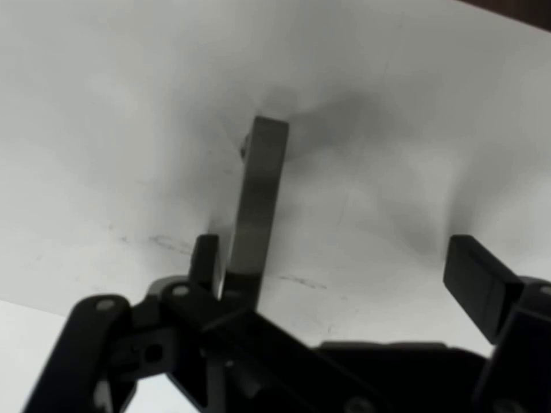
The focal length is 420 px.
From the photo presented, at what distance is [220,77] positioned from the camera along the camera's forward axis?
159mm

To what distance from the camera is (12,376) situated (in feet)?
0.59

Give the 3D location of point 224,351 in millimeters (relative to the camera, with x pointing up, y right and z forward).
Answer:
(-31, -11, 89)

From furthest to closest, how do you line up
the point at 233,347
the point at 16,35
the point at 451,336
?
the point at 451,336
the point at 16,35
the point at 233,347

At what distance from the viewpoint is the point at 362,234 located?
0.580 ft

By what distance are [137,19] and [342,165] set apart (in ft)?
0.31

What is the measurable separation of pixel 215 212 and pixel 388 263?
0.249 ft

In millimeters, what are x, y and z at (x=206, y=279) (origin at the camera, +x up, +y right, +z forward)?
(-22, -21, 125)

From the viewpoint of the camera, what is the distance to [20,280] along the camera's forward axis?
0.17 meters

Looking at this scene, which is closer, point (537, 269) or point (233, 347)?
point (233, 347)

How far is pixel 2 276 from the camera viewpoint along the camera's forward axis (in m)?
0.17

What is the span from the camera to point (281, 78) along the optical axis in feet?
0.53

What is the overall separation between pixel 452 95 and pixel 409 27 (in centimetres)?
3.1

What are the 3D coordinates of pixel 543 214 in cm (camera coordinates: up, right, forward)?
(-0.3, 11.1, 17.9)

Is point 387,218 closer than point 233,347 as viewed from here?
No

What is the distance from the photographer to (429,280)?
18.3 cm

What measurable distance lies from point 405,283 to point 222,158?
0.308ft

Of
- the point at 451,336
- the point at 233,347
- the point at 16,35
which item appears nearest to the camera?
the point at 233,347

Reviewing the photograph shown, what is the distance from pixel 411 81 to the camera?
0.537 ft

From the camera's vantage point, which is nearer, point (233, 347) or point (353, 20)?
point (233, 347)

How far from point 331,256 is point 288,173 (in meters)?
0.04

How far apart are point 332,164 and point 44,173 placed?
4.49 inches

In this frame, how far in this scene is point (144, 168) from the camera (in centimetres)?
16.5
